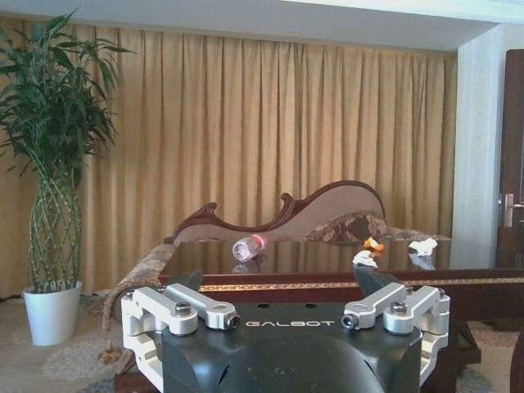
Prompt: Is the breadth of the bottle near (246, 249) smaller than 0.039 m?
Response: no

Prompt: Given the bottle near (246, 249) and the potted plant near (55, 115), return the one farther from the camera.
Response: potted plant

